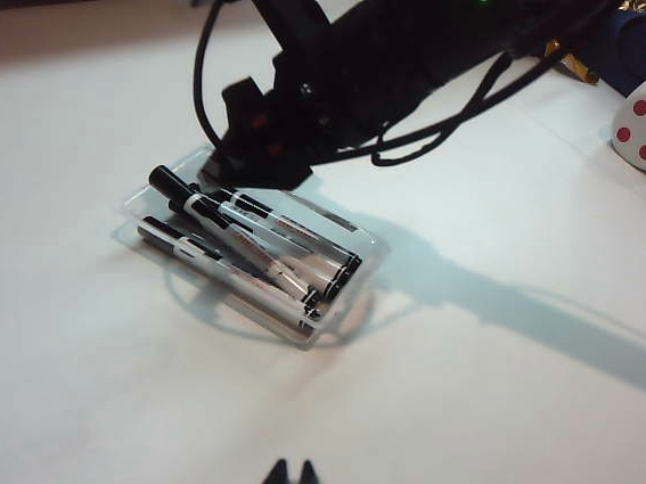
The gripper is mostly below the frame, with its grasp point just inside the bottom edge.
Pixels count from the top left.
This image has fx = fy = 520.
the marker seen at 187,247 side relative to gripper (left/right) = left
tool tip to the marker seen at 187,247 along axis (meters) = 0.255
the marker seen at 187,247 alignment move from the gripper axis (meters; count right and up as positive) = -0.100, -0.077
